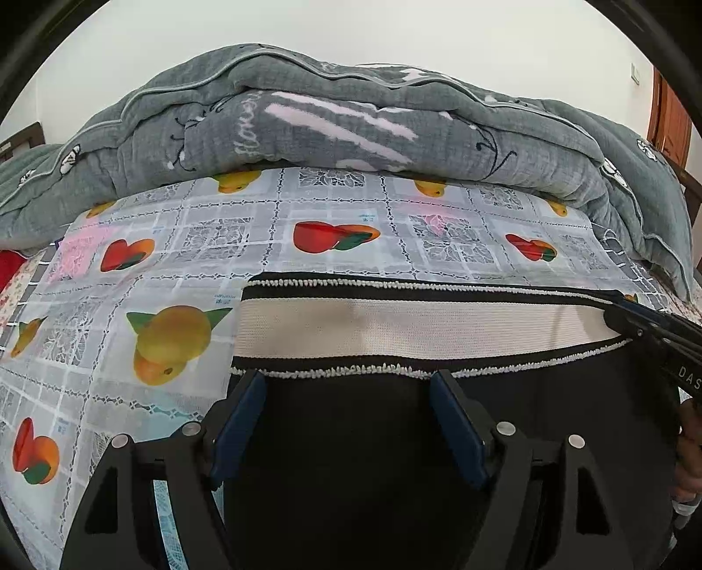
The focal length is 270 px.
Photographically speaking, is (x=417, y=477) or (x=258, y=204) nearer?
(x=417, y=477)

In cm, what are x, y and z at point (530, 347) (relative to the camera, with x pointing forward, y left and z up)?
(11.7, -9.7, -2.3)

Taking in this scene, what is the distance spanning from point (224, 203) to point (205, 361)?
0.20 meters

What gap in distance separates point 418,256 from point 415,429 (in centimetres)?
16.2

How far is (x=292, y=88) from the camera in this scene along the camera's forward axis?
242mm

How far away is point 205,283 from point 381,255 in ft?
0.48

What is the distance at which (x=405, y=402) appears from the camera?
0.350 feet

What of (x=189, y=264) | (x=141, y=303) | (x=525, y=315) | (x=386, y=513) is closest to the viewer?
(x=386, y=513)

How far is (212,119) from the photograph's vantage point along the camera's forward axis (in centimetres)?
24.9

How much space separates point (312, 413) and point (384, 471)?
3.8 cm

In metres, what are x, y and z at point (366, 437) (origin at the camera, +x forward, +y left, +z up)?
(0.099, -0.008, -0.054)

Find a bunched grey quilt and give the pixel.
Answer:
[329, 118]

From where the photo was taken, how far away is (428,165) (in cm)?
28.7

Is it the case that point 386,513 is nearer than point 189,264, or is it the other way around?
point 386,513

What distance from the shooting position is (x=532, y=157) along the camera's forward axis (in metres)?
0.27

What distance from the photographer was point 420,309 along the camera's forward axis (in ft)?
0.40

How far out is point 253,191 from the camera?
0.902 ft

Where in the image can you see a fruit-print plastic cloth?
[175, 272]

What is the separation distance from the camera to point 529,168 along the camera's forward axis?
27.9cm
